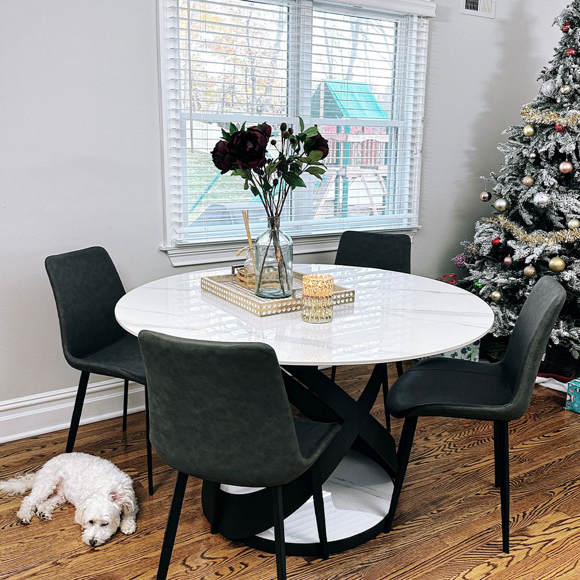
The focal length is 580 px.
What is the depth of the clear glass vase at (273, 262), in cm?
198.5
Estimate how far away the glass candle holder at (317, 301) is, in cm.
179.7
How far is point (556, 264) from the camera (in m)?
3.105
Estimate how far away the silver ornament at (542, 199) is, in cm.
312.3
